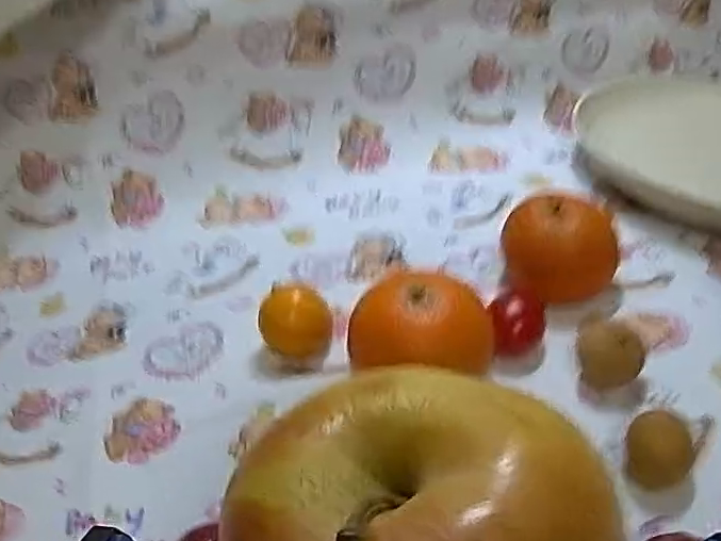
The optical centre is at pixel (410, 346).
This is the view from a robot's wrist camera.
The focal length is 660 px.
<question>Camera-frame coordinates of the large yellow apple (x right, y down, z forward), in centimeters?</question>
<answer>(0.2, 3.0, 10.5)</answer>
